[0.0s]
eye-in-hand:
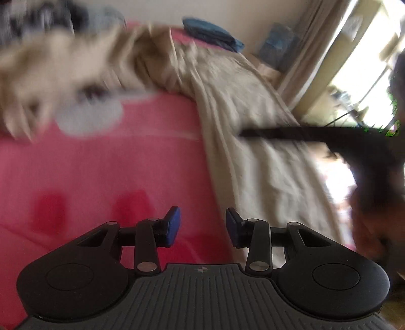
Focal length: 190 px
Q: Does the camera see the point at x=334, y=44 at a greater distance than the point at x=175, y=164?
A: yes
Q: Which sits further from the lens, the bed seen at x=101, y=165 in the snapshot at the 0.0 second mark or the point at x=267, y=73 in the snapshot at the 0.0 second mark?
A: the point at x=267, y=73 in the snapshot at the 0.0 second mark
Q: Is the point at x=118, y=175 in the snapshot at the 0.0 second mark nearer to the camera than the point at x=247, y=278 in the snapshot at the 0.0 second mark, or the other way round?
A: the point at x=247, y=278 in the snapshot at the 0.0 second mark
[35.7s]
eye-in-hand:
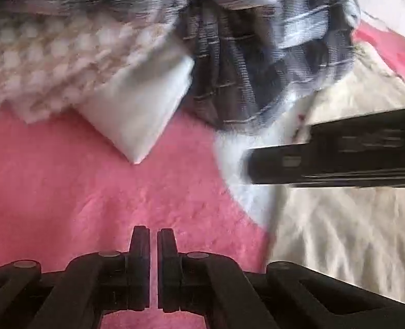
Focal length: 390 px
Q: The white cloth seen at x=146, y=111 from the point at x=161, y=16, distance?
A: 0.058 meters
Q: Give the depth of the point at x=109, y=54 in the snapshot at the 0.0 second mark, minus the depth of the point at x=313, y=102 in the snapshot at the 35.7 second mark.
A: -0.107 meters
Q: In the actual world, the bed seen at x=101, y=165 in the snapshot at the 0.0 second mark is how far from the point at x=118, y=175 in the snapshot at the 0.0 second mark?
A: 0.023 meters
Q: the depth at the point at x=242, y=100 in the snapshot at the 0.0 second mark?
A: 0.361 meters
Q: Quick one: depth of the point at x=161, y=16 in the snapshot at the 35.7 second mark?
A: 0.164 meters
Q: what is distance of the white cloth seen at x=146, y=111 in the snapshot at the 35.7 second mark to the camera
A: 0.206 meters
